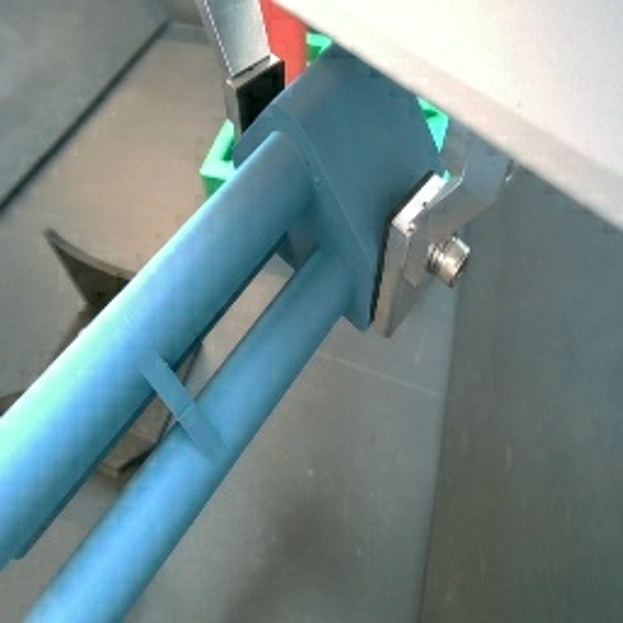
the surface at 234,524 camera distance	266 mm.
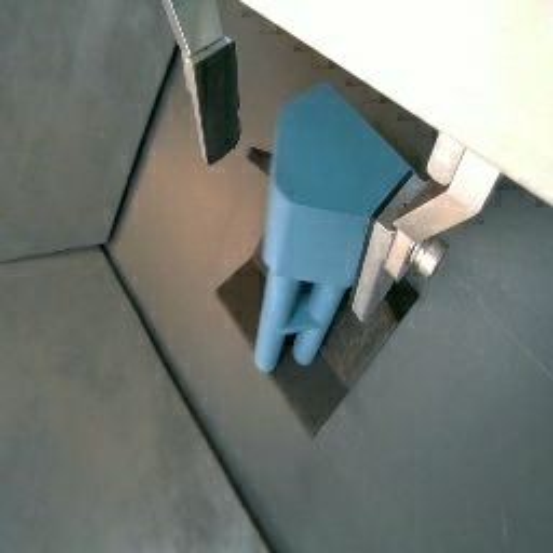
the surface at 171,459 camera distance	342 mm.
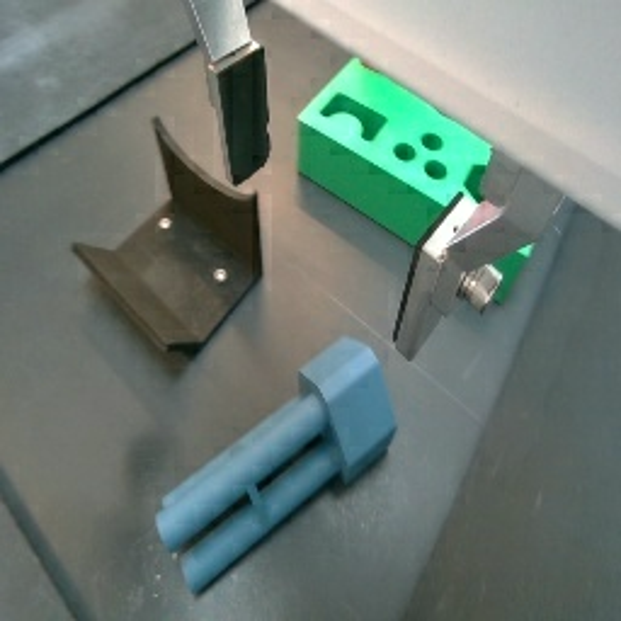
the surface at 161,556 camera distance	245 mm.
